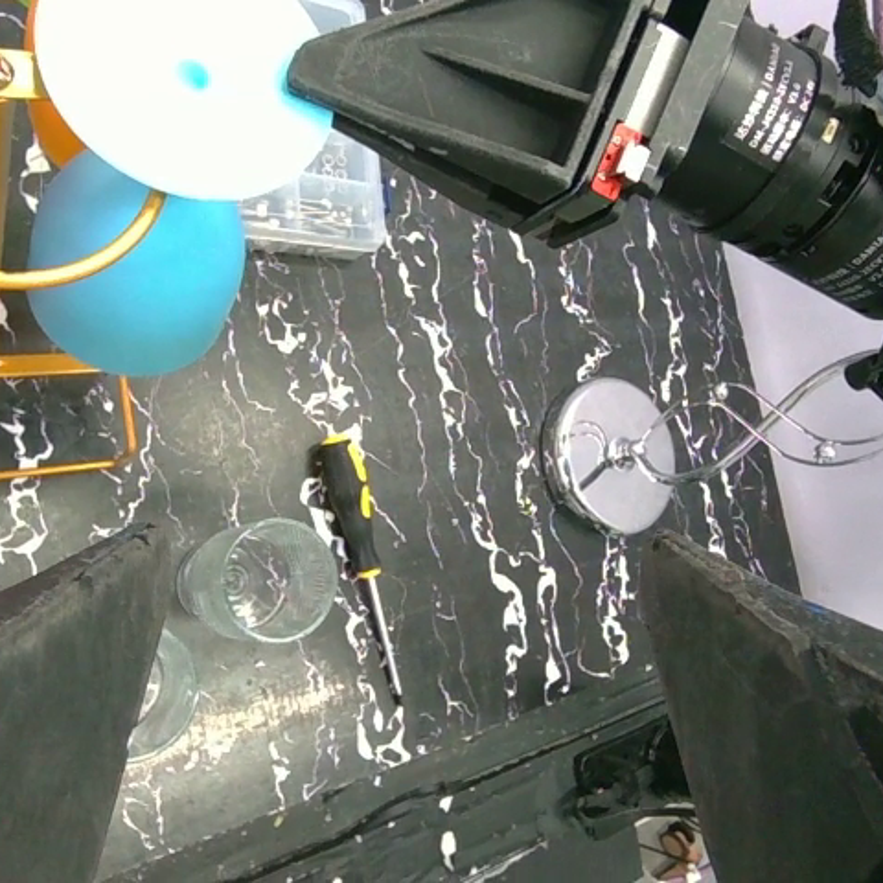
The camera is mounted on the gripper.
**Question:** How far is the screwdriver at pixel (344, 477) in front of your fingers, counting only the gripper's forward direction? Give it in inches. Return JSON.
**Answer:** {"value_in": 10.3}

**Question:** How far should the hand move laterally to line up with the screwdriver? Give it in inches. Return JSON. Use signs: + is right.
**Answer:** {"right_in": -1.8}

